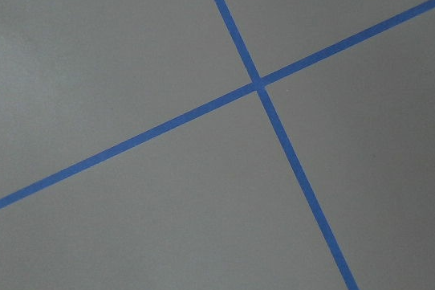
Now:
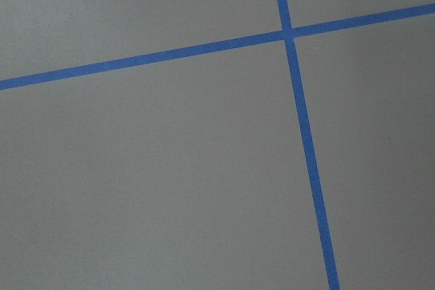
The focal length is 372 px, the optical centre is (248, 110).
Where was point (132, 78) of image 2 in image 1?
[128, 161]
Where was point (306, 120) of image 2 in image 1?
[296, 158]
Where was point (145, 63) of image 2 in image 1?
[136, 145]
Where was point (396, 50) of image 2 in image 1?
[359, 73]
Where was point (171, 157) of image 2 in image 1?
[182, 225]
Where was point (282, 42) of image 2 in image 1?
[255, 93]
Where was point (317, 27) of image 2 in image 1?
[283, 71]
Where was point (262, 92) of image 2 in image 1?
[249, 144]
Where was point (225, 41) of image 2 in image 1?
[203, 106]
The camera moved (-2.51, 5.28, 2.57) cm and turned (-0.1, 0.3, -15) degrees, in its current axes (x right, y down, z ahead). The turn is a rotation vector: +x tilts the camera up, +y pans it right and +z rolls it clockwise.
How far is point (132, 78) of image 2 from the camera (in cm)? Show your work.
In image 1: (128, 161)
Lens distortion: small
With the camera's turn undone = (128, 161) rotated by (0.1, -0.3, 15) degrees = (117, 127)
Shift in y = 127 − 78 = 49 px
Pixels from centre = 127 − 110 = 17 px
Depth = (focal length × move down − pixels from centre × move ahead) / shift = (372 × 5.28 − 17 × 2.57) / 49 = (1964.16 − 43.69) / 49 = 1920.47 / 49 = 39.2 cm
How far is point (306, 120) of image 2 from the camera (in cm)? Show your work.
In image 1: (296, 158)
Lens distortion: small
With the camera's turn undone = (296, 158) rotated by (0.1, -0.3, 15) degrees = (280, 168)
Shift in y = 168 − 120 = 48 px
Pixels from centre = 168 − 110 = 58 px
Depth = (focal length × move down − pixels from centre × move ahead) / shift = (372 × 5.28 − 58 × 2.57) / 48 = (1964.16 − 149.06) / 48 = 1815.1 / 48 = 37.8 cm
